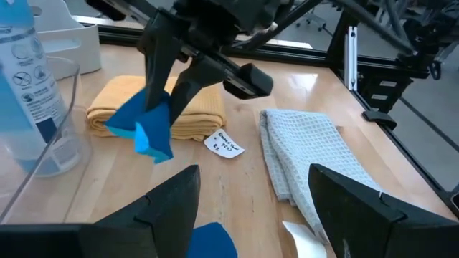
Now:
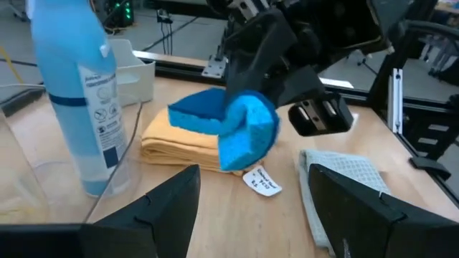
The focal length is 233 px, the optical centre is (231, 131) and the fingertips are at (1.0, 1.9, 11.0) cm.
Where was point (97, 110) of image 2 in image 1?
[17, 73]
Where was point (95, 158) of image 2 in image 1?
[27, 133]
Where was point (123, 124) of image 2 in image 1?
[59, 91]
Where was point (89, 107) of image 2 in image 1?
[4, 69]
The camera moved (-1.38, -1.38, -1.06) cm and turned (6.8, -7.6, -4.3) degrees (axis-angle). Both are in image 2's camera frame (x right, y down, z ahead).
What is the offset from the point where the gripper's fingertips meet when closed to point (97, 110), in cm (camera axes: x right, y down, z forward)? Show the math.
In image 1: (17, 73)
Lens distortion: small
Corrected for the turn = (17, 73) rotated by (-6.8, 7.6, 4.3) degrees = (75, 93)
Parallax in x = 75 − 97 = -22 px
Pixels from centre = 75 − 231 = -156 px
Depth = (focal length × move right − pixels from centre × move ahead) / parallax = (233 × (-1.38) − (-156) × (-1.06)) / (-22) = (-321.54 − 165.36) / (-22) = -486.9 / (-22) = 22.1 cm
Right of the camera = (x − centre x) × depth / focal length = (97 − 231) × 22.1 / 233 = -12.7 cm
Down from the camera = (y − centre y) × depth / focal length = (110 − 131) × 22.1 / 233 = -2.0 cm
Offset = (right, down, depth) − fingertips = (-12.7, -2.0, 22.1) − (1.0, 1.9, 11.0) = (-13.7, -3.9, 11.1) cm
Between the fingers? no
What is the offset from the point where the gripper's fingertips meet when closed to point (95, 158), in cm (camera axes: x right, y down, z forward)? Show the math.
In image 1: (27, 133)
Lens distortion: small
Corrected for the turn = (27, 133) rotated by (-6.8, 7.6, 4.3) degrees = (75, 146)
Parallax in x = 75 − 95 = -20 px
Pixels from centre = 75 − 231 = -156 px
Depth = (focal length × move right − pixels from centre × move ahead) / parallax = (233 × (-1.38) − (-156) × (-1.06)) / (-20) = (-321.54 − 165.36) / (-20) = -486.9 / (-20) = 24.3 cm
Right of the camera ≈ -14.3 cm
Down from the camera ≈ 2.9 cm
Offset = (right, down, depth) − fingertips = (-14.3, 2.9, 24.3) − (1.0, 1.9, 11.0) = (-15.3, 1.0, 13.3) cm
Between the fingers? no
